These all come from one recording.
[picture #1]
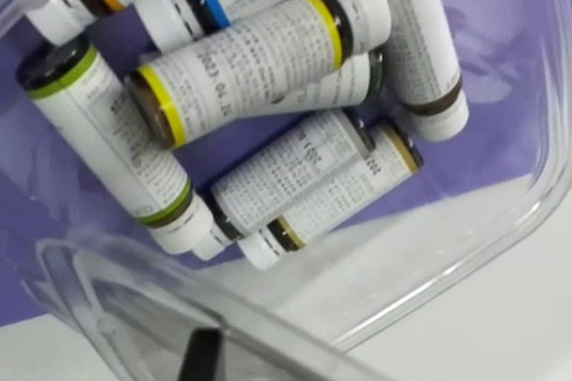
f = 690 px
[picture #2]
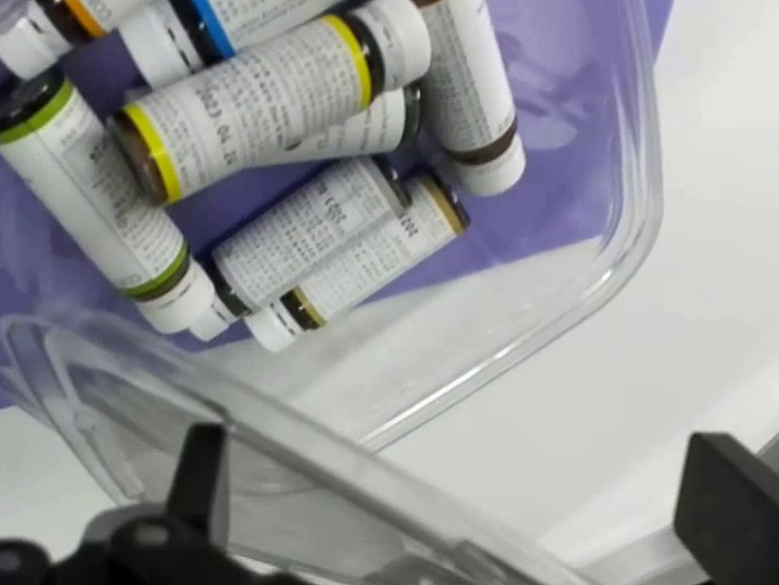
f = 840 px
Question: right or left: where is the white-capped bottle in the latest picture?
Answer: left

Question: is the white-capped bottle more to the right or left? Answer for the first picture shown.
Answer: left

